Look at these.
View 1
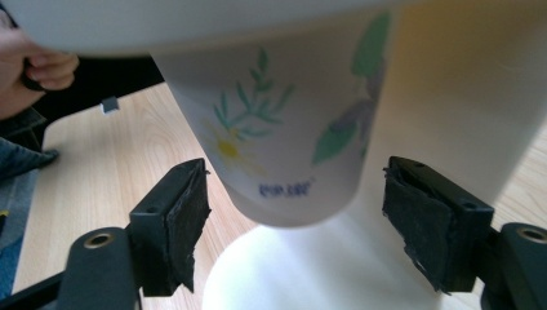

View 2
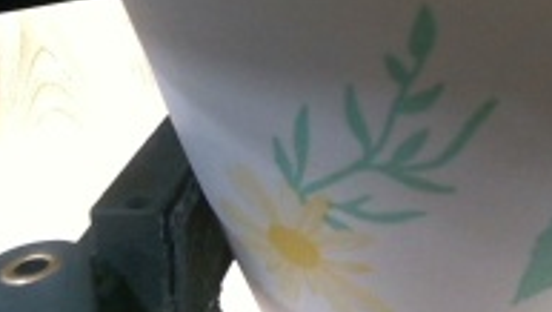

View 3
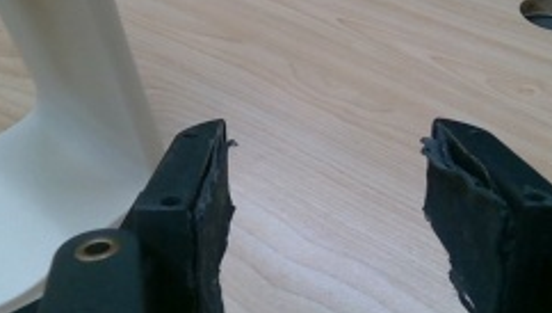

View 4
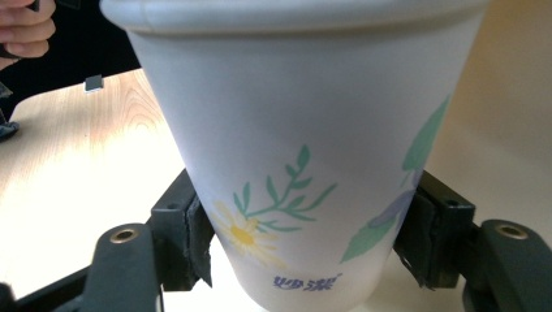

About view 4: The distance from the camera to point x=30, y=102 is 346 mm.
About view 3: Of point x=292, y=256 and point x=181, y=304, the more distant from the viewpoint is point x=292, y=256.
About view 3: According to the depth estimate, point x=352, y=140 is 275 mm from the camera.
